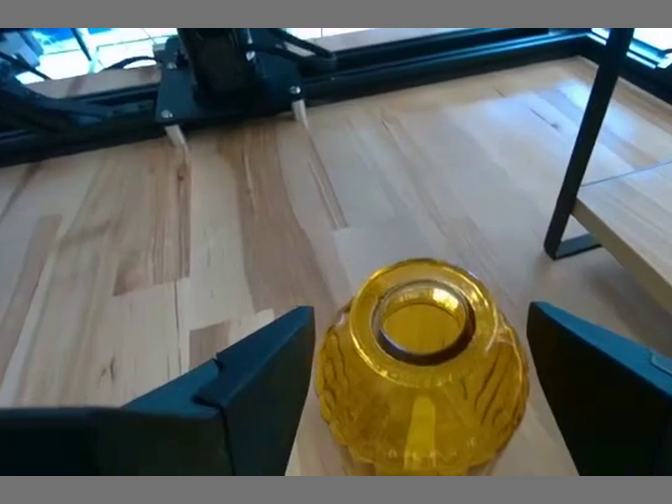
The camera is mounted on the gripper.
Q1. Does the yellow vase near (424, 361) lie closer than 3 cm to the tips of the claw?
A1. yes

